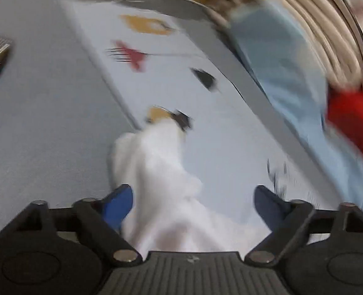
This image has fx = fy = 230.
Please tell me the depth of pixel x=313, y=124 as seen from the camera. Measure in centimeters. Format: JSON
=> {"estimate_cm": 65.8}
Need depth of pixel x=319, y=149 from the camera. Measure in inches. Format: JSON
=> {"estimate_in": 24.9}
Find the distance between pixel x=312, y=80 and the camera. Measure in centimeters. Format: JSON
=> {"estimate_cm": 60.9}
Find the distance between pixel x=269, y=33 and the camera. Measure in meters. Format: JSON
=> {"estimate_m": 0.602}
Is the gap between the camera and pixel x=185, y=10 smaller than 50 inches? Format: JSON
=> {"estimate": true}
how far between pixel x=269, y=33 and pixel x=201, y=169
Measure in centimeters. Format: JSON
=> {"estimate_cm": 53.7}
